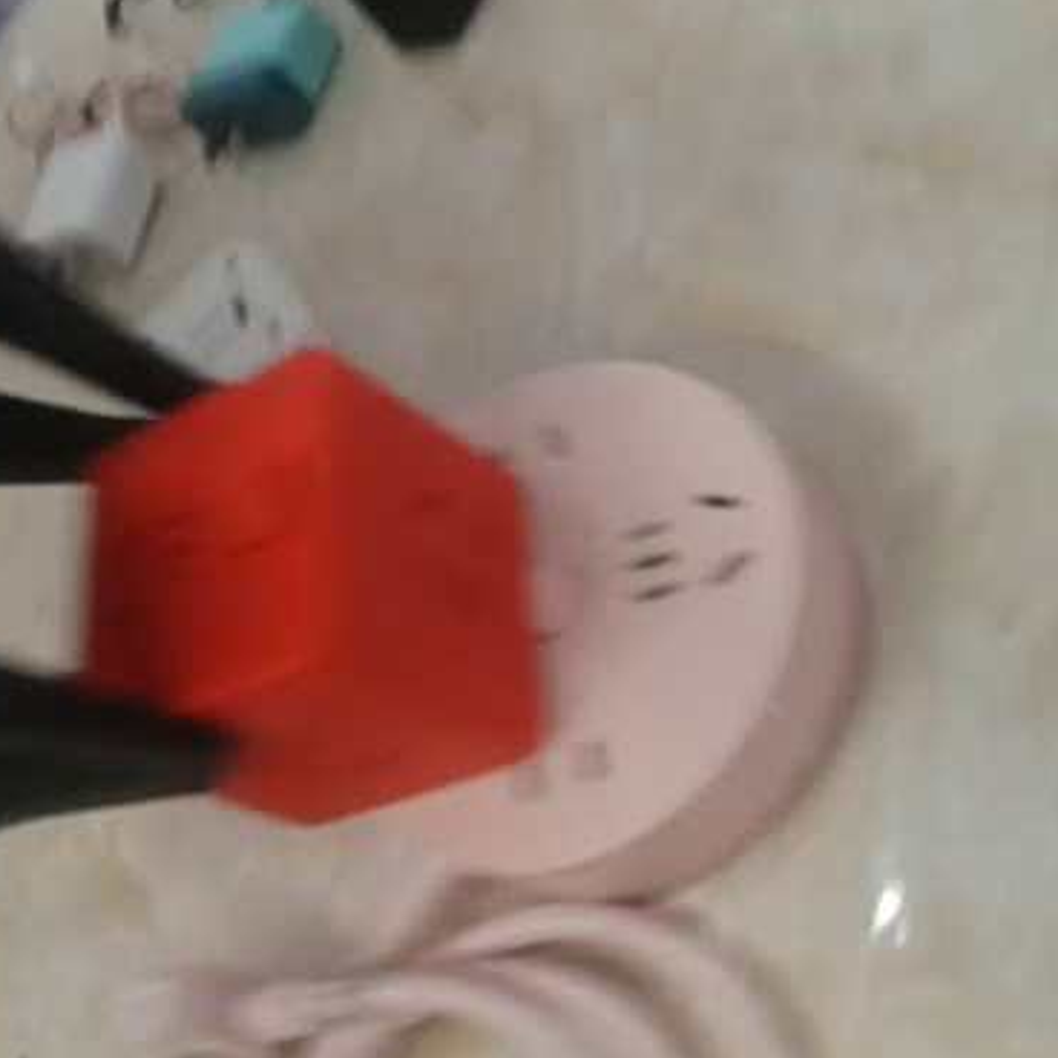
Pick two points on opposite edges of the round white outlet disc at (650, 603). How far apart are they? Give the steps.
True size: about 9.7 cm
Edge pixels: (602, 898), (688, 376)
Size in pixels = sqrt((688 - 602)^2 + (898 - 376)^2) = 529 px
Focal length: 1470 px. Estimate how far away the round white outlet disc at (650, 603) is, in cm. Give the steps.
Depth = focal length * true size / size in pixels = 1470 * 9.7 / 529 = 27.0 cm
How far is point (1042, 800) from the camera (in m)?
0.232
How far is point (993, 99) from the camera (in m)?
0.310
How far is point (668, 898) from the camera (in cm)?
26.2
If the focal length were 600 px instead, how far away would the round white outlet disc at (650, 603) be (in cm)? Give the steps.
Depth = focal length * true size / size in pixels = 600 * 9.7 / 529 = 11.0 cm
